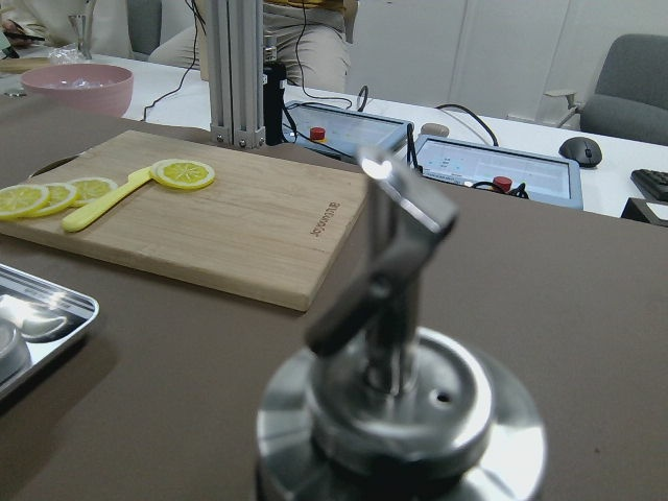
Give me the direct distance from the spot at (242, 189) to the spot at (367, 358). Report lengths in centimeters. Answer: About 36.6 cm, straight-line.
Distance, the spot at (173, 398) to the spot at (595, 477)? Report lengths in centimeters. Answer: They're about 25.1 cm apart.
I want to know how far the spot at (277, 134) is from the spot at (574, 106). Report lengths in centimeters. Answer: Looks like 176.7 cm.
